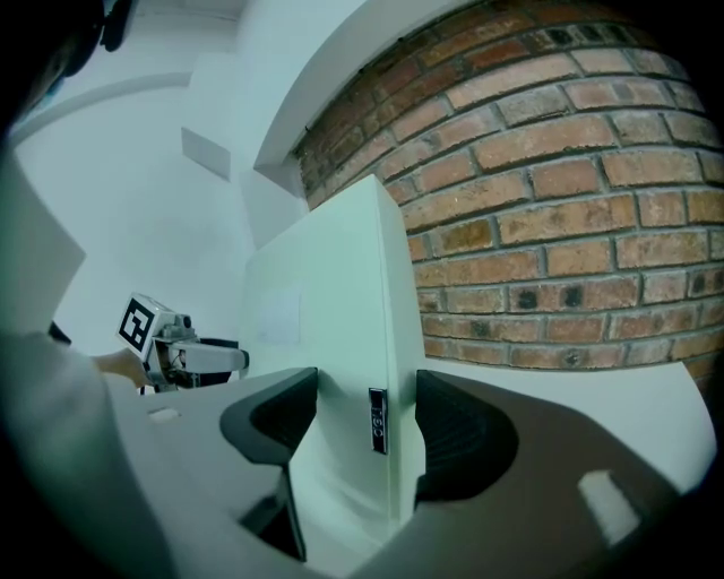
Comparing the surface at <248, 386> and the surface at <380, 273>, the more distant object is the surface at <380, 273>.
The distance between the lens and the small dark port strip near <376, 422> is 73 millimetres.
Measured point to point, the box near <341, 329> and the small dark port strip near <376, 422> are 53 millimetres apart.
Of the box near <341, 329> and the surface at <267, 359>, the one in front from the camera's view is the box near <341, 329>.
